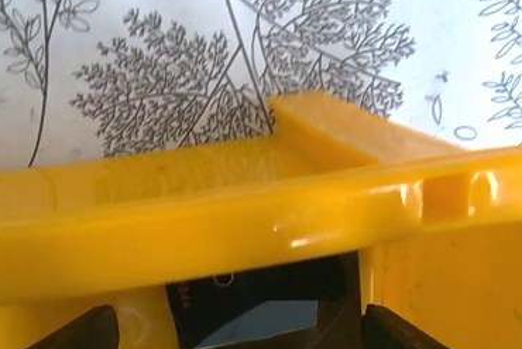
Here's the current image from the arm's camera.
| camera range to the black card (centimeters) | 16.0 |
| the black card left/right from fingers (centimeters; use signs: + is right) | 0.9 |
